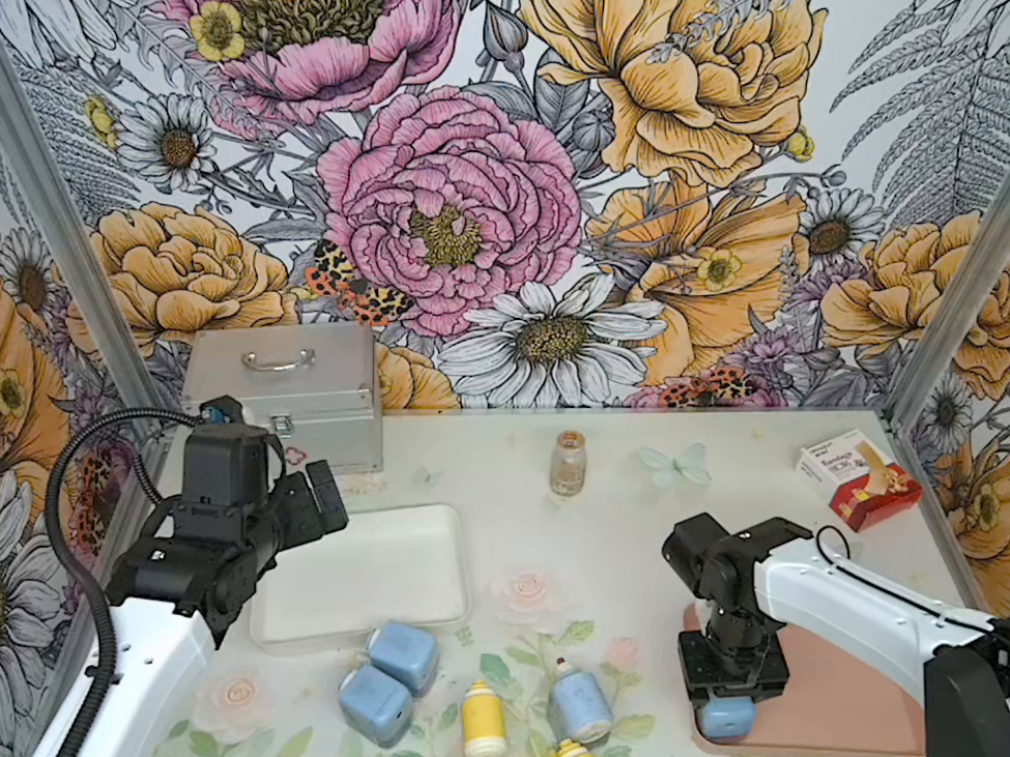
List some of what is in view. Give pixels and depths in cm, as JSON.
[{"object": "blue sharpener", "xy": [407, 657], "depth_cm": 89.1}, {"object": "small glass bottle brown cap", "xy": [568, 466], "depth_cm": 113.0}, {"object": "blue sharpener", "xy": [379, 708], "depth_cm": 84.8}, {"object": "red white cardboard box", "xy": [858, 483], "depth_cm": 109.7}]
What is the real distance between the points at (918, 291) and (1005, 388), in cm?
18.1
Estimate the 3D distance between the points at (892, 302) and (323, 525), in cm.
88.1
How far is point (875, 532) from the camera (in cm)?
109.2
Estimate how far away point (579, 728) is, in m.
0.836
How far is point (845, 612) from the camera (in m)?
0.578
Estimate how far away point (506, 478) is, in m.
1.158
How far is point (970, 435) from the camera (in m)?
1.110
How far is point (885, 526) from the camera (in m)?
1.097
